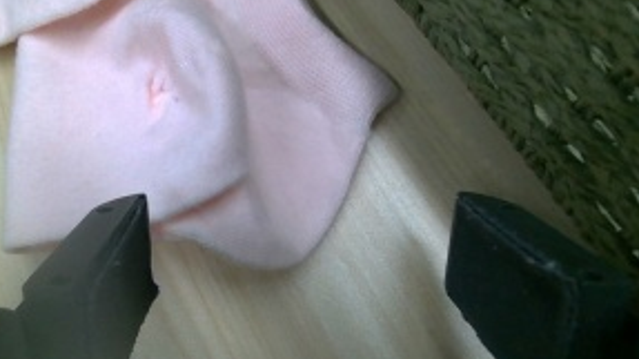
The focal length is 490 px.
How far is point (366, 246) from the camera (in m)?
0.123
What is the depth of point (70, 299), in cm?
6.5
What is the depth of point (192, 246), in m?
0.129
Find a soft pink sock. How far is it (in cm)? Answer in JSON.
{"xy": [319, 90], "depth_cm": 13.5}
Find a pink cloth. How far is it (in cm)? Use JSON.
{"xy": [239, 166], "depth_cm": 12.5}
